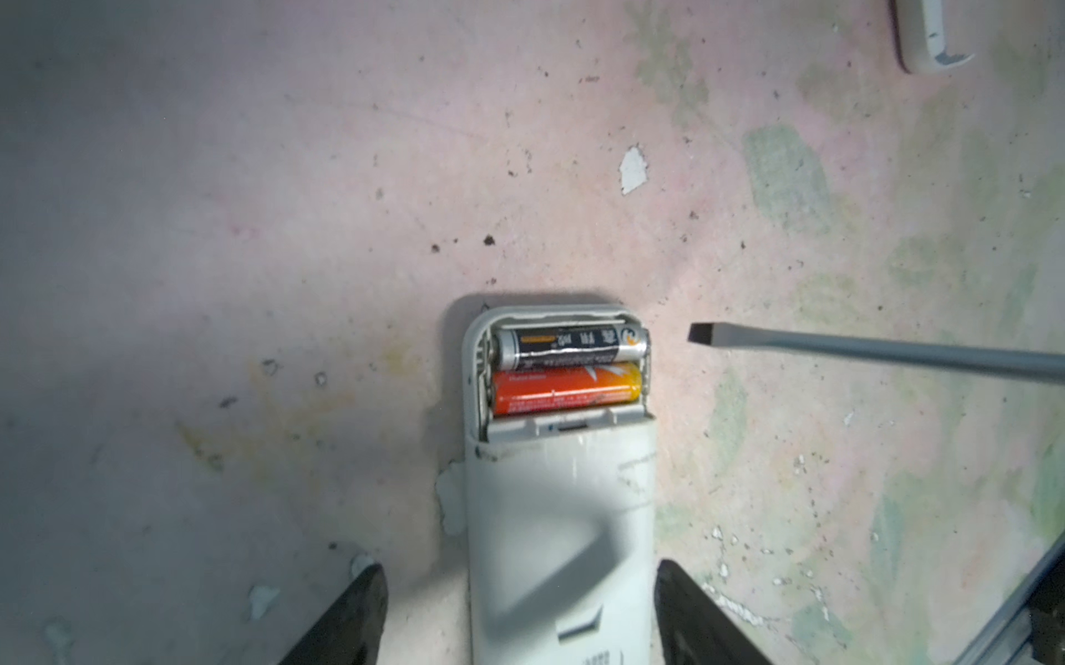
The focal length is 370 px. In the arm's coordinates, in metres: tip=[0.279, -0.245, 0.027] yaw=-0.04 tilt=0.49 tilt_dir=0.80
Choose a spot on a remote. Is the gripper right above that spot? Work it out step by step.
Remote: pixel (559, 518)
Where the gripper would land: (514, 579)
Error right in the image ≈ 0.011 m
Error up in the image ≈ 0.013 m
Image right, in the arm's axes = (cos(yaw), sin(yaw)) = (cos(-0.04), sin(-0.04)) = (0.999, -0.040)
Image up, in the arm's axes = (-sin(yaw), cos(yaw)) = (0.040, 0.999)
Move = error right * image right + error up * image up = 0.011 * (0.999, -0.040) + 0.013 * (0.040, 0.999) = (0.012, 0.013) m
Goal = tip + move = (0.279, -0.245) + (0.012, 0.013) = (0.291, -0.232) m
Distance to move = sqrt(0.012^2 + 0.013^2) = 0.018 m
Lined up (within 0.02 m)? 0.018 < 0.02, so yes
